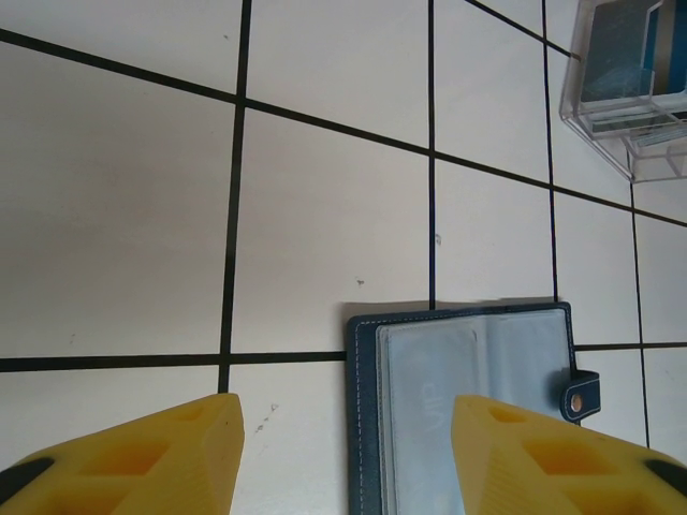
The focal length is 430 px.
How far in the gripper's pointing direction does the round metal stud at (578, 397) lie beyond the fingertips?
106mm
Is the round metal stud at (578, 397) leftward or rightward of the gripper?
right
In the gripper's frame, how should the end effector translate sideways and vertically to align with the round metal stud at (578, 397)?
128mm to the right, 98mm down
